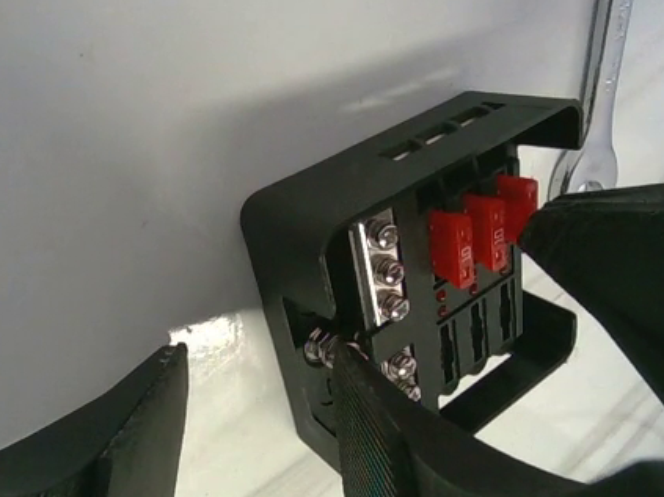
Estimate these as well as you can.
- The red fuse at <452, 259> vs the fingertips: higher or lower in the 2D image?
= higher
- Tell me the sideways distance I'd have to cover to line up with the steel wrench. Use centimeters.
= right 12.1
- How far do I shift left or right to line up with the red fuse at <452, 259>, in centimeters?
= right 5.3
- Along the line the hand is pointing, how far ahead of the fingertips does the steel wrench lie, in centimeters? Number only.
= 8.5
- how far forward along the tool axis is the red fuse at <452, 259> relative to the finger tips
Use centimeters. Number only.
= 1.5
